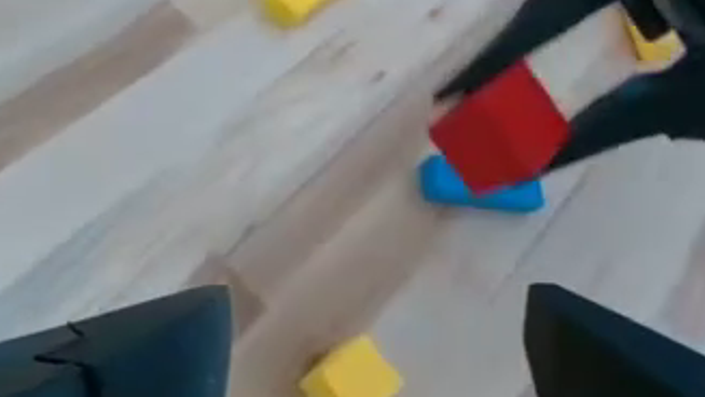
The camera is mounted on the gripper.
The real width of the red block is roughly 3.7 centimetres.
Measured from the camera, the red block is 21.6 centimetres away.
